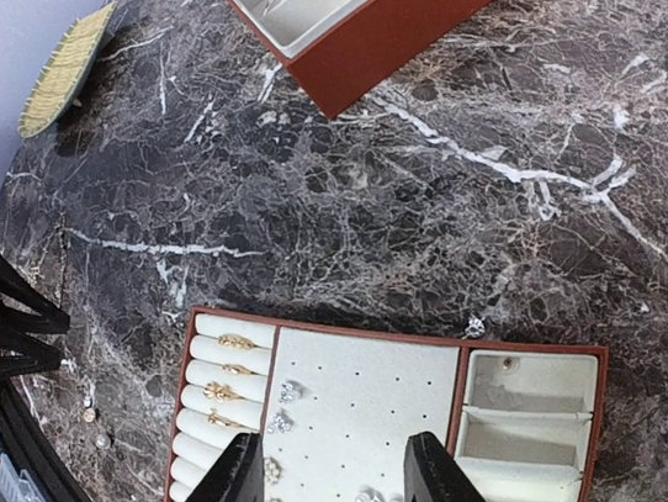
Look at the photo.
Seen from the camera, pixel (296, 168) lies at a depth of 25.9 centimetres.
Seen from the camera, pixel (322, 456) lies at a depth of 17.8 centimetres.
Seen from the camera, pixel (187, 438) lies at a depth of 21.2 centimetres.
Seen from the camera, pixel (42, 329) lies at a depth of 24.2 centimetres.
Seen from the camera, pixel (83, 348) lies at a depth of 30.6 centimetres.
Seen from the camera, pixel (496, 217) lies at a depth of 19.9 centimetres.
